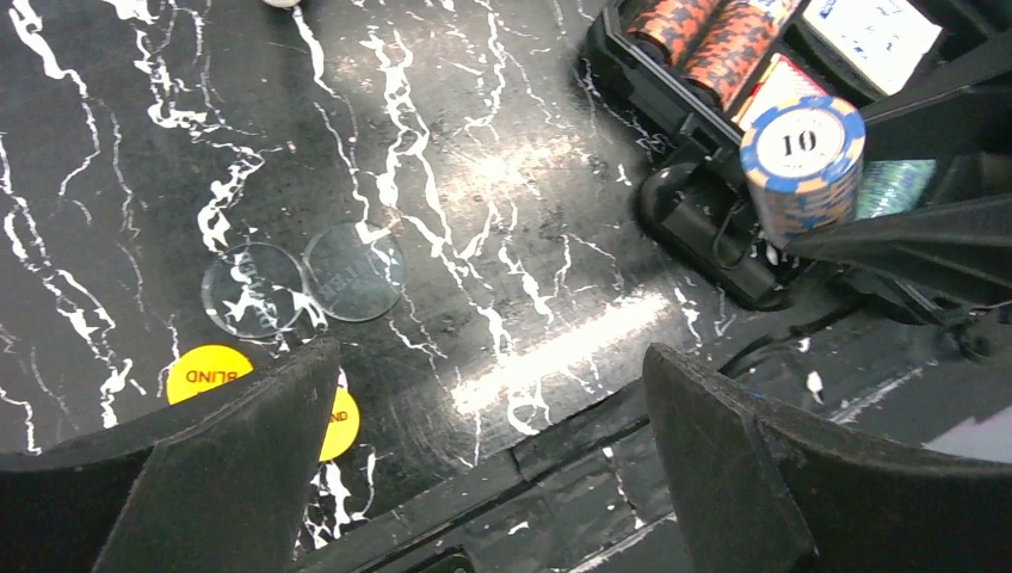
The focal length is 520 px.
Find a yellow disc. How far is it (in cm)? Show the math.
Pixel: (213, 364)
Edge pixels: (167, 383), (240, 353)
Span in the image = √((240 − 167)² + (383 − 353)²) = 79 px
Real span ≈ 4.4 cm
Depth = focal length × real span ÷ span in the image = 520 × 4.4 ÷ 79 = 29.0 cm
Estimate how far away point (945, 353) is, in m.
0.399
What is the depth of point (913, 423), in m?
0.390
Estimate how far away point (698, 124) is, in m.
0.319
